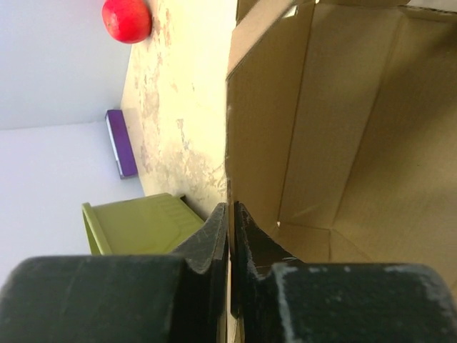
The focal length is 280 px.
Should you shift left or right to be lined up with the cardboard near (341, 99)?
Answer: Right, as far as I can tell.
